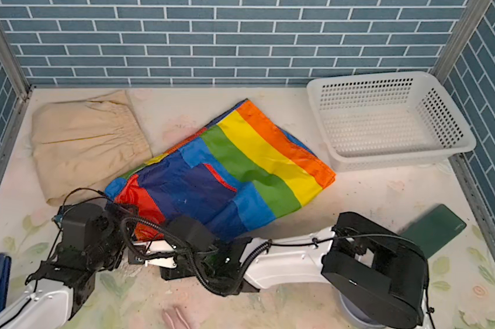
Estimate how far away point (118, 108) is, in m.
1.120
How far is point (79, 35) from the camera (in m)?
1.139
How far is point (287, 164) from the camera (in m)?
1.052
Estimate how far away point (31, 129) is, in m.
1.125
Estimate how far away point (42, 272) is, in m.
0.644
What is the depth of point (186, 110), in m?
1.172
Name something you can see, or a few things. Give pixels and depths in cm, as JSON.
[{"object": "pink chopstick pair", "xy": [186, 326], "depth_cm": 79.8}]
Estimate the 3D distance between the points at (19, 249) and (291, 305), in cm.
58.4
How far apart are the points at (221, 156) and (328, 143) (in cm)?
25.9
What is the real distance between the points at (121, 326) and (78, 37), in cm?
72.4
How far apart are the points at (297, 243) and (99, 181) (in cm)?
56.5
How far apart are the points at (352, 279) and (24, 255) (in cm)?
71.1
